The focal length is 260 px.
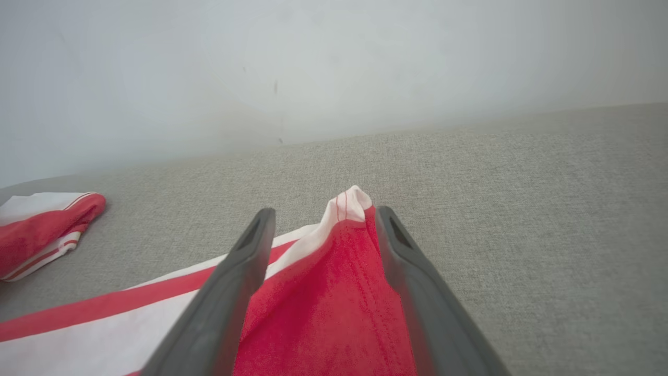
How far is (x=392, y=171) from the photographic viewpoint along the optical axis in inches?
8.25

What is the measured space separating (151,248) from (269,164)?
12.6cm

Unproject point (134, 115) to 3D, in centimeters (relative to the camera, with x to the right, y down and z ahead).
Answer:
(-34.1, -15.7, 42.1)

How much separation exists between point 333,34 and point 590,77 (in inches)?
12.93

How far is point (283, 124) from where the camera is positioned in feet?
1.35

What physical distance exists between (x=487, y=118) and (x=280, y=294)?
381 mm

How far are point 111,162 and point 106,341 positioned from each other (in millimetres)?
520

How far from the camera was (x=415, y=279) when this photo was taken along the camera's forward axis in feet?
0.24

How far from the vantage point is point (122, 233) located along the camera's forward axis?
22.6cm

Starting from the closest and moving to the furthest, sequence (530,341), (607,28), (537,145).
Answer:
1. (530,341)
2. (537,145)
3. (607,28)

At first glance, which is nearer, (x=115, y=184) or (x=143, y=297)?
(x=143, y=297)

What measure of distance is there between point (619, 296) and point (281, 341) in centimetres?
17.0

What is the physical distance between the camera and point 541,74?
315 millimetres

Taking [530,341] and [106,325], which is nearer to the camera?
[530,341]

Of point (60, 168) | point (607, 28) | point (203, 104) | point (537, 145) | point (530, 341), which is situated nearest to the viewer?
point (530, 341)

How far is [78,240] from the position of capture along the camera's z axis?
0.744ft

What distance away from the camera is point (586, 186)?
162 mm

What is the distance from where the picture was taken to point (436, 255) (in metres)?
0.15

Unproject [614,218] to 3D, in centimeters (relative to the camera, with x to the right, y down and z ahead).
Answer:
(16.5, 0.6, 14.4)

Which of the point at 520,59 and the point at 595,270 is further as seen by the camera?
the point at 520,59

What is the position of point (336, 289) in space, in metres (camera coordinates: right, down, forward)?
(0.000, 0.046, 0.146)

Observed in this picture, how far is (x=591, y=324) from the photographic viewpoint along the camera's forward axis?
114mm

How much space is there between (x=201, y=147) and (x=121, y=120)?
0.14m
